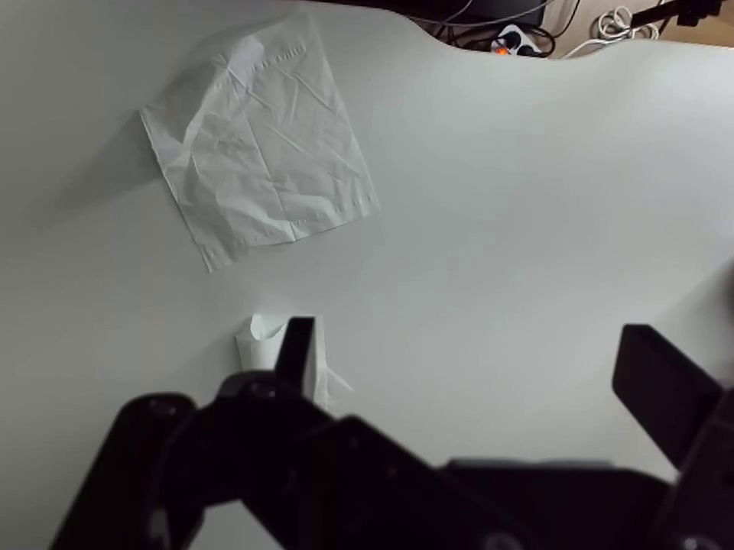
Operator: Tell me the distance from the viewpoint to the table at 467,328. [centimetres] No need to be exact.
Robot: 68cm.
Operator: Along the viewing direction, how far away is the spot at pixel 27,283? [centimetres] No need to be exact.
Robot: 63cm.
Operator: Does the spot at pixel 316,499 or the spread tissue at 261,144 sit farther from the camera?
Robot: The spread tissue at 261,144.
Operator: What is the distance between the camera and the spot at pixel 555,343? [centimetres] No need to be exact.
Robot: 69cm.
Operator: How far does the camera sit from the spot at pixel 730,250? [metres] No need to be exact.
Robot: 0.67m.
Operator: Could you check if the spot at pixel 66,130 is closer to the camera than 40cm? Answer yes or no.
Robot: No.
